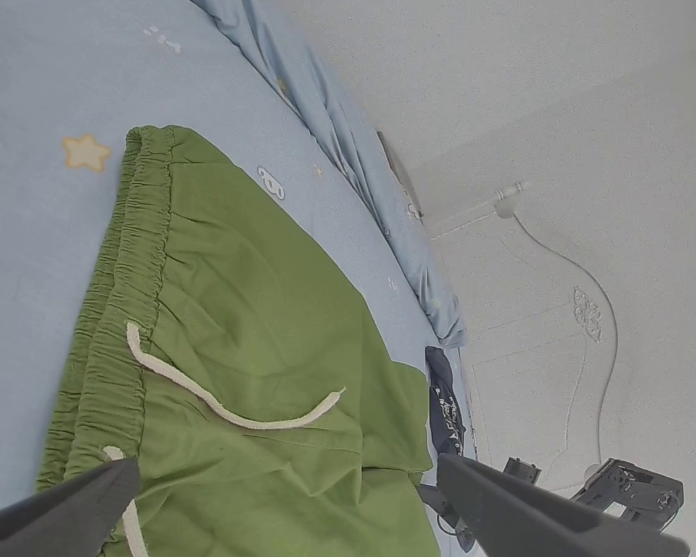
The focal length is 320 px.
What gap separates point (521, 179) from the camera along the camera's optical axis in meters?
1.602

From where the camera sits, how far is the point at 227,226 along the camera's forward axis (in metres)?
0.205

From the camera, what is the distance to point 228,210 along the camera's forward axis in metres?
0.214

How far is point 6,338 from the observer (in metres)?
0.090

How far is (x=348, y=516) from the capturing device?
0.879ft

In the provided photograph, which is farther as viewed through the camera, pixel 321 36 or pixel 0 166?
pixel 321 36

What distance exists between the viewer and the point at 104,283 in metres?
0.142

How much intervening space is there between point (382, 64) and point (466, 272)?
3.554 ft

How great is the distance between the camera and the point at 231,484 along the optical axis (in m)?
0.169

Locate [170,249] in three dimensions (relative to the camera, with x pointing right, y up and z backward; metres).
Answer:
(-0.108, 0.019, -0.177)

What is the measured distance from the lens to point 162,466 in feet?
0.385

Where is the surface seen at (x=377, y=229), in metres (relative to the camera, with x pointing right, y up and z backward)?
(0.071, 0.118, -0.773)

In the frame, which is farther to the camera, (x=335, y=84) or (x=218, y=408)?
(x=335, y=84)

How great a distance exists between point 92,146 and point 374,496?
38.9cm

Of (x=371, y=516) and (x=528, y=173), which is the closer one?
(x=371, y=516)

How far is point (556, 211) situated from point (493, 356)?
2.482 feet

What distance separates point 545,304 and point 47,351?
150.2cm

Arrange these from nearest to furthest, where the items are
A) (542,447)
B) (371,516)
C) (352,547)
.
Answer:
(352,547) < (371,516) < (542,447)

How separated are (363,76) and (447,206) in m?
0.814

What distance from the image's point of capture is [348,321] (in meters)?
0.276

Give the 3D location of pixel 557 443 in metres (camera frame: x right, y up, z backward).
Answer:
(0.789, -0.571, -0.998)

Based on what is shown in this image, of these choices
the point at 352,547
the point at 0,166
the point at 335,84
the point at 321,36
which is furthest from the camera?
the point at 321,36

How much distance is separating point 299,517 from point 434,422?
1.606 feet
